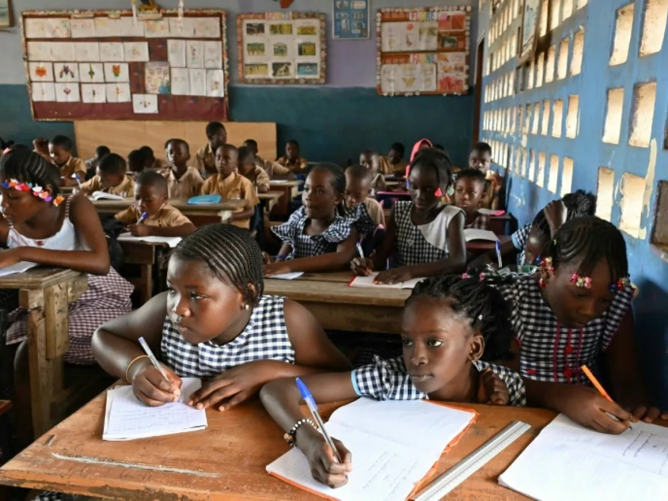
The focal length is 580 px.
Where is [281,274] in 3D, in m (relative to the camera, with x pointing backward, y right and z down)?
(-2.13, -0.19, 0.09)

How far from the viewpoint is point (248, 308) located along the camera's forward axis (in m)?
1.27

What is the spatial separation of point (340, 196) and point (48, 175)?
112 centimetres

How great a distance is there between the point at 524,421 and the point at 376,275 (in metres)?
1.10

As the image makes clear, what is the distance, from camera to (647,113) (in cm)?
155

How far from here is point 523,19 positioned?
3.49 metres

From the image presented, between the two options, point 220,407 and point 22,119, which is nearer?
point 220,407

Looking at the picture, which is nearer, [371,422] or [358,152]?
[371,422]

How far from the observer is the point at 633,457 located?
93 cm

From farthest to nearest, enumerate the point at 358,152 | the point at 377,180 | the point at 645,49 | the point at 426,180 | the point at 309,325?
the point at 358,152 > the point at 377,180 > the point at 426,180 > the point at 645,49 > the point at 309,325

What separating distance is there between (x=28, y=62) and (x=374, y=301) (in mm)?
8378

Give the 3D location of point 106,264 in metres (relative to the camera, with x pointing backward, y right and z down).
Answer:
(-2.11, -0.83, 0.05)

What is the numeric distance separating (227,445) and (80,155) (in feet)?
27.5

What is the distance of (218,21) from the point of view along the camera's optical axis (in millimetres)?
7816

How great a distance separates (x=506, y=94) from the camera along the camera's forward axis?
446cm

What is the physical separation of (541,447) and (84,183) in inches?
195

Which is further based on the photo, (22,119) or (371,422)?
(22,119)

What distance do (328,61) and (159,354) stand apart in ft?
23.2

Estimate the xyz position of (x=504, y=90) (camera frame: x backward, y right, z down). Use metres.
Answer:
(-4.60, 1.35, -1.27)

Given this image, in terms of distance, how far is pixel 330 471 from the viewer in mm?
837

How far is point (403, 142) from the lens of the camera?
7883 millimetres

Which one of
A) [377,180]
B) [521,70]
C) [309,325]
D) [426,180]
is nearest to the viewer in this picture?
[309,325]

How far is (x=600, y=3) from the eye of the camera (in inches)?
77.8
